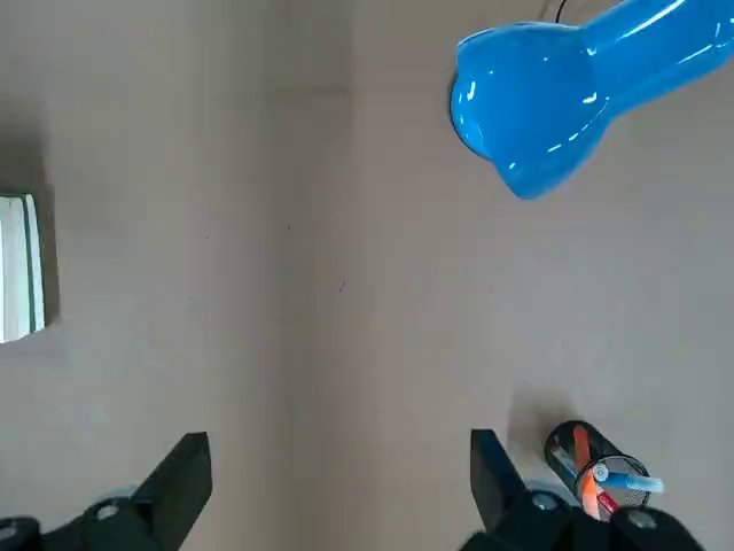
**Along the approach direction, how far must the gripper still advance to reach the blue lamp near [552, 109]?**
3.8 inches forward.

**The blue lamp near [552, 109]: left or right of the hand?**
Going by the photo, right.

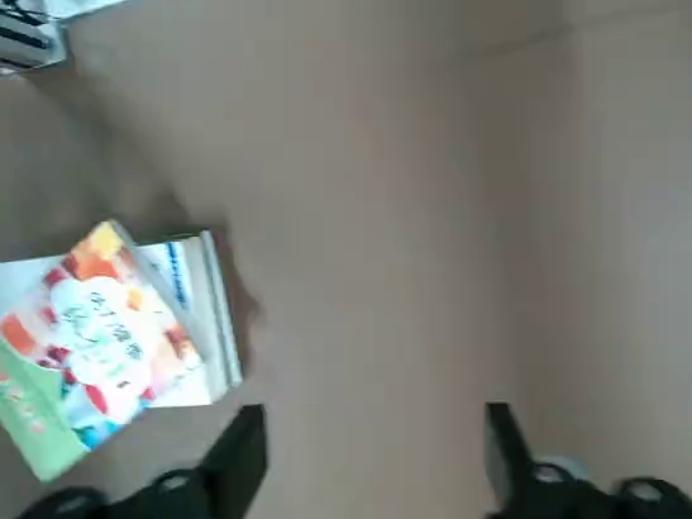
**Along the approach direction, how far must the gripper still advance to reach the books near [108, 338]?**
12.7 inches forward.

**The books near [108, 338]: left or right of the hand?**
Going by the photo, left.

